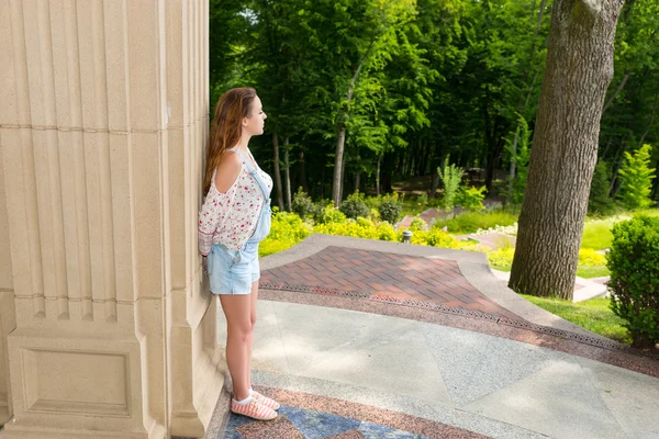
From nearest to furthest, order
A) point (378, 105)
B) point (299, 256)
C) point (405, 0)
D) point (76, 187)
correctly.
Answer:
point (76, 187) < point (299, 256) < point (405, 0) < point (378, 105)

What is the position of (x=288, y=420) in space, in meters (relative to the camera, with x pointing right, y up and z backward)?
(-0.26, -1.26, -3.97)

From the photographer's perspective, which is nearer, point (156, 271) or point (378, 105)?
point (156, 271)

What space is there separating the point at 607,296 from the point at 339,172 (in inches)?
560

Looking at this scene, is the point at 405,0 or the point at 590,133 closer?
the point at 590,133

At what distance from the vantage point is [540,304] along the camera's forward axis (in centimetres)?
729

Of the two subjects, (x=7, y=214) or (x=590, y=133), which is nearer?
(x=7, y=214)

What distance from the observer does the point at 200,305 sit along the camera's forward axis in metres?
3.62

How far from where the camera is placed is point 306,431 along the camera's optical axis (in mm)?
3857

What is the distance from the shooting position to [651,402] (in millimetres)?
4547

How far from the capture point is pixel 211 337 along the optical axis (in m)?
4.06

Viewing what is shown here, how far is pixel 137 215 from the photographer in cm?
305

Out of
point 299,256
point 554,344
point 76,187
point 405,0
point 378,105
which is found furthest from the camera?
point 378,105

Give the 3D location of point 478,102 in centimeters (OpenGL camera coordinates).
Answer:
(691, 543, -2958)

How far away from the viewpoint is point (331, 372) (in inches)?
186

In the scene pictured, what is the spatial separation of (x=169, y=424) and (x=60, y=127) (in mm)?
1669

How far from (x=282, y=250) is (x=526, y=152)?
62.8 ft

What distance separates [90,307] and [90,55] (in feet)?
3.95

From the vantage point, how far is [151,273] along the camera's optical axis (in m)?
3.12

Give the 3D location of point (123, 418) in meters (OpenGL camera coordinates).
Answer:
(-1.04, -1.00, -3.21)

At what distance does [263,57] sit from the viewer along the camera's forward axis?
21.5m

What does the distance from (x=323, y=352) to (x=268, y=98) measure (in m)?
17.2

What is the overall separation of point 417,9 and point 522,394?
76.0 ft
